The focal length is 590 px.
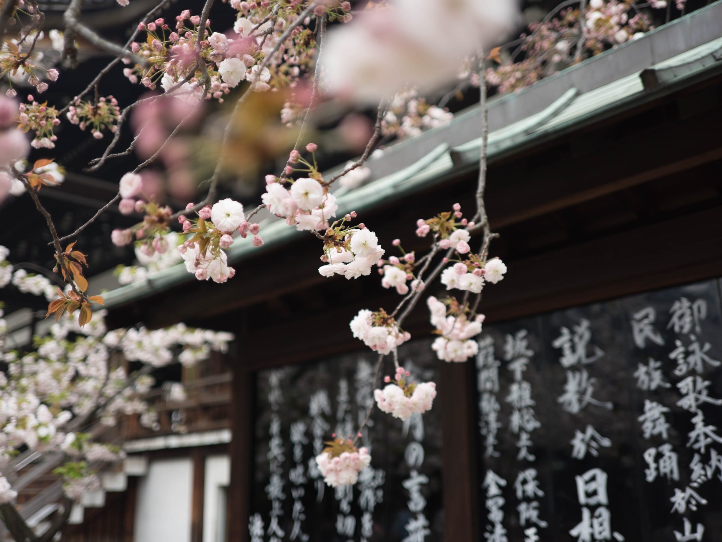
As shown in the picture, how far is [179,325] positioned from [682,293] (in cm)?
637

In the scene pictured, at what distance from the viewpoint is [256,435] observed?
562 cm

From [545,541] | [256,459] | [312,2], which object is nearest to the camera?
[312,2]

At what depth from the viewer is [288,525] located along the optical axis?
5.06 meters

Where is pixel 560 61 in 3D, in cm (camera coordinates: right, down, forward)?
(190, -200, 570)

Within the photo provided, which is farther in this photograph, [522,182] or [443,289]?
[443,289]

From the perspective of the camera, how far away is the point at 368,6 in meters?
3.11

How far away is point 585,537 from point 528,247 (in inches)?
68.6

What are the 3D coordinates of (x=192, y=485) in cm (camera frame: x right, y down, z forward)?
(-243, 309, 853)

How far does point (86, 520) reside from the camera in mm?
8742

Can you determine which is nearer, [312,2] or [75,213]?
[312,2]

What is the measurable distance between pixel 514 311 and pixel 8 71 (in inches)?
121

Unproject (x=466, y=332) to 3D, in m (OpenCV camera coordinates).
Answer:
(0.52, 0.31, 2.95)

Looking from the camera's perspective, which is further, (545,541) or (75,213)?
(75,213)

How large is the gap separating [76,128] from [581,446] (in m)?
6.54

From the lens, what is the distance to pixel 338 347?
4916 mm

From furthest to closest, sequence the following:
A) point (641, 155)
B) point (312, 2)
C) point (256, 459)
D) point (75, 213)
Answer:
point (75, 213), point (256, 459), point (641, 155), point (312, 2)

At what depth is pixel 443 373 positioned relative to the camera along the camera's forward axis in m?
4.18

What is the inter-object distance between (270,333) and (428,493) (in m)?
2.11

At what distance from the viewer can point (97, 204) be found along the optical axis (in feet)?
25.5

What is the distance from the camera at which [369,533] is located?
14.6ft

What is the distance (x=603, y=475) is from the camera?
3.34 metres

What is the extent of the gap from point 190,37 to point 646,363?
2.86m
